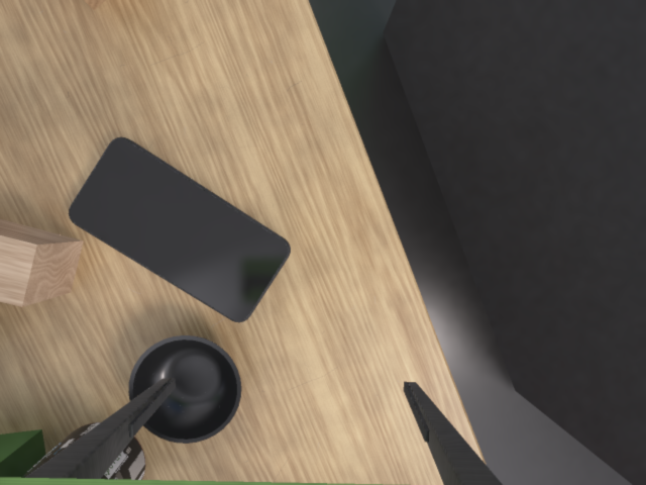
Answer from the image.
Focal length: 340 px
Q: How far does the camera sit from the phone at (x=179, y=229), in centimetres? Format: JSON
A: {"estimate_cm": 24.8}
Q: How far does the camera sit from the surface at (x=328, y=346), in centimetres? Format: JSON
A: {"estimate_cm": 26.8}
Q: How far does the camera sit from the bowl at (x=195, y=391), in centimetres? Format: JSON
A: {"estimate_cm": 26.0}
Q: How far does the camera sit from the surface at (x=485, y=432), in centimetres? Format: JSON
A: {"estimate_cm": 109.9}
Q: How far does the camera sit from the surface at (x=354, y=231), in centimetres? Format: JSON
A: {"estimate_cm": 26.3}
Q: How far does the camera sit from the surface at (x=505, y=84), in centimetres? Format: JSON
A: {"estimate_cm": 60.9}
